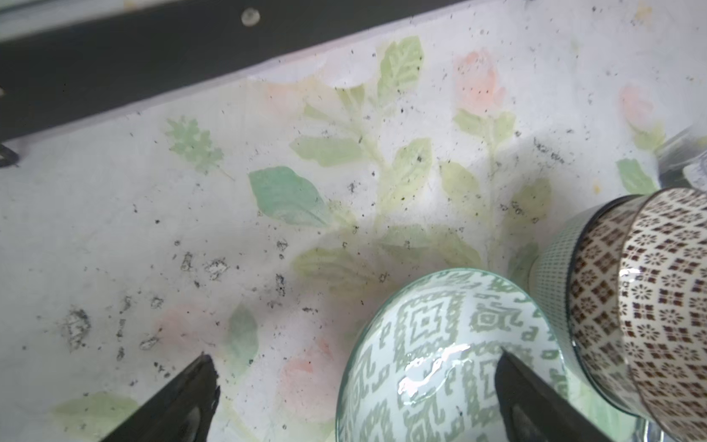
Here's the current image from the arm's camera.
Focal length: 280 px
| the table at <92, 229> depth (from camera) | 15.3 cm |
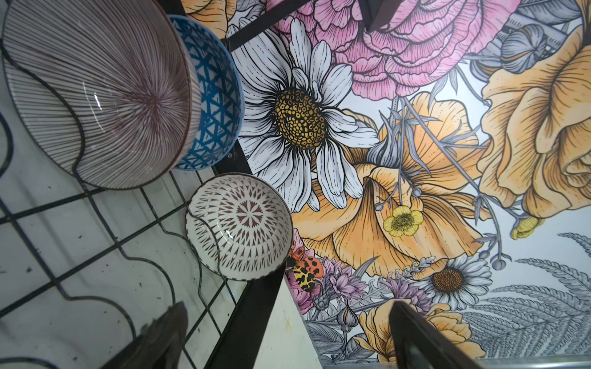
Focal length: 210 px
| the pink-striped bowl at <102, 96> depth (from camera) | 15.6 cm |
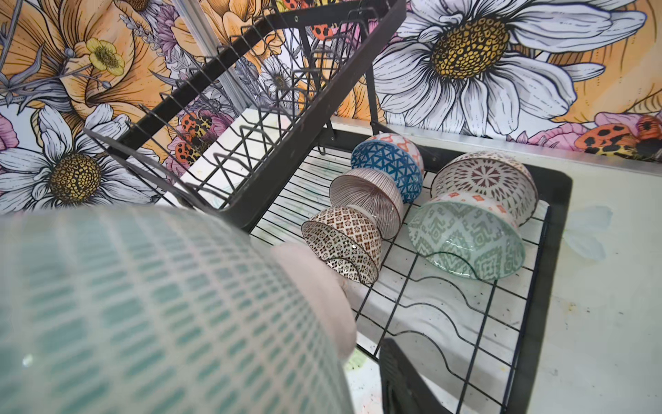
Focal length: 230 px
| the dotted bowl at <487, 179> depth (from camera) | 31.6 cm |
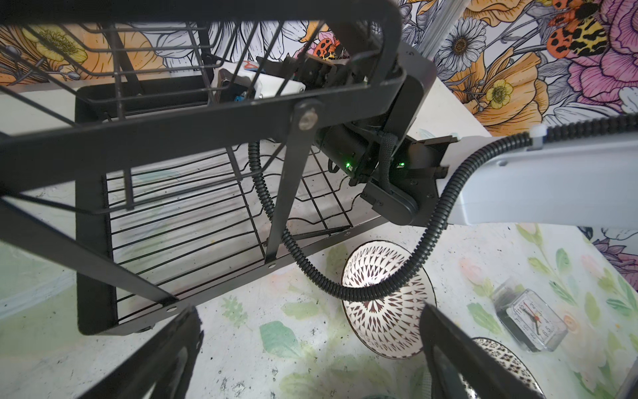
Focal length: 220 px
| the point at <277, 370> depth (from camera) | 24.3 cm |
